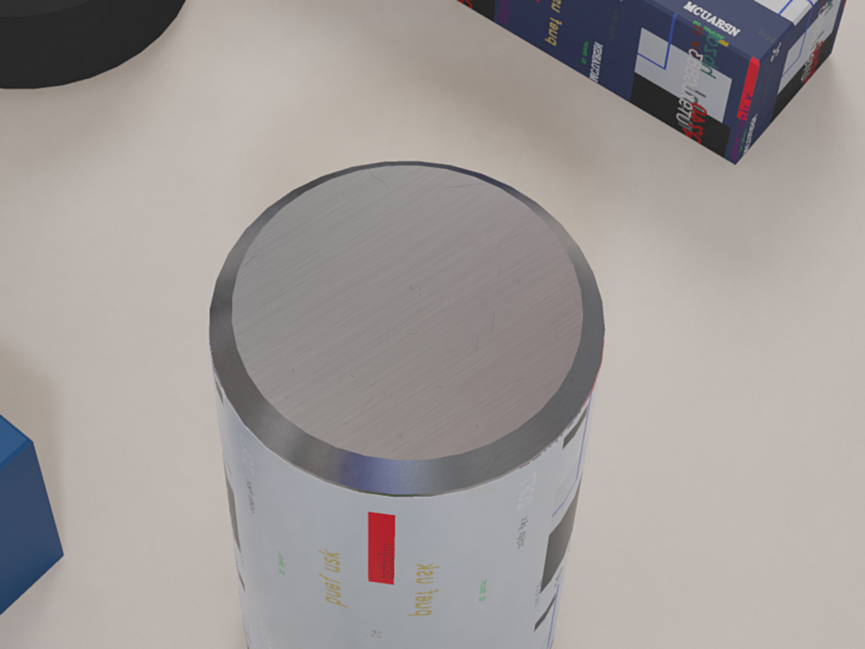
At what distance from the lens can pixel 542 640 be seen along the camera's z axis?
0.420m

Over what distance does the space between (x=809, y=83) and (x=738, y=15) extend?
48 mm

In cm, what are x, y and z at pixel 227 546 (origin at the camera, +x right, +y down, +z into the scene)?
(-4.5, 4.8, 46.0)

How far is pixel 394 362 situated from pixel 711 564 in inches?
5.62

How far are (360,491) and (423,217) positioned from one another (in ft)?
0.168

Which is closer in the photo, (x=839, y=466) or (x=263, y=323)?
(x=263, y=323)

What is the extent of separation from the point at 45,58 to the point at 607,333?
15.2 cm

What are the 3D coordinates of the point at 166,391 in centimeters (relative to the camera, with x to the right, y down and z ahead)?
(-6.0, 1.5, 48.1)

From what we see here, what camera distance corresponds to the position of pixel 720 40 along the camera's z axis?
0.490m

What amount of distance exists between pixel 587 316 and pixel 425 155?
0.175 metres

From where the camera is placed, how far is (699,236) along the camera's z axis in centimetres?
50.8

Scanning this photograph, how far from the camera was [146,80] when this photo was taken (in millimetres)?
529

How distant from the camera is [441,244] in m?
0.356

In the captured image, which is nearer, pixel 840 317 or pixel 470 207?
pixel 470 207

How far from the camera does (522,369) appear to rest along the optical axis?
343 mm

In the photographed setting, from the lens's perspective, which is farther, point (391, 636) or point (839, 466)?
point (839, 466)

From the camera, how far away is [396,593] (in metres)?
0.365

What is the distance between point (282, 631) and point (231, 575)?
0.059m

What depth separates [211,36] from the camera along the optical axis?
53.7 cm

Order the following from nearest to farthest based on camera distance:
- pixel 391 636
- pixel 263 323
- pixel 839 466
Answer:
1. pixel 263 323
2. pixel 391 636
3. pixel 839 466

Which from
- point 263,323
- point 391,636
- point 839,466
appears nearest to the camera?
point 263,323

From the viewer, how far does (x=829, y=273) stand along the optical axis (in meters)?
0.503

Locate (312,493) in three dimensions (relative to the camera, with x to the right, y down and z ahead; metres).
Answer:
(-0.019, 0.027, 0.342)
